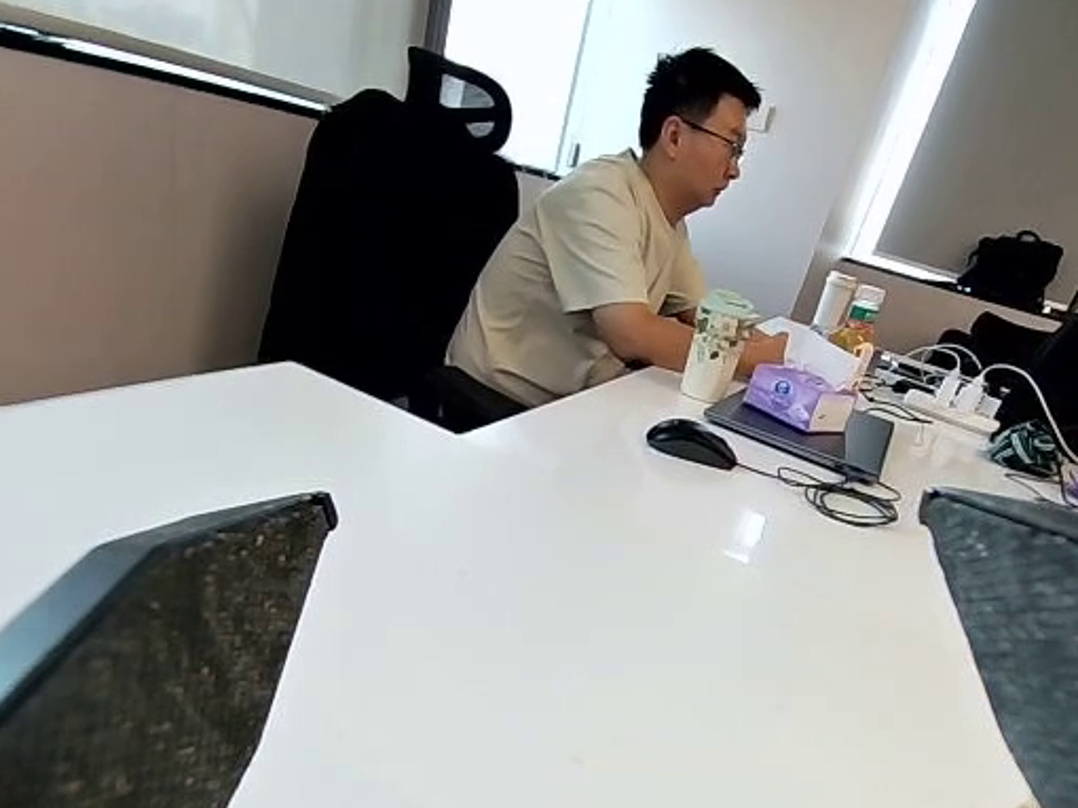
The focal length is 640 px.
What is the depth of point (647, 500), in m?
0.60
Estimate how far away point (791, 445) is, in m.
0.81
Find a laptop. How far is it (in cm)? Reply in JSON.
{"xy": [855, 451], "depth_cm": 84.7}
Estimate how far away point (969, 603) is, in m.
0.08
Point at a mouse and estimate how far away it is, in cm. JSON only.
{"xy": [681, 436], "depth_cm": 71.9}
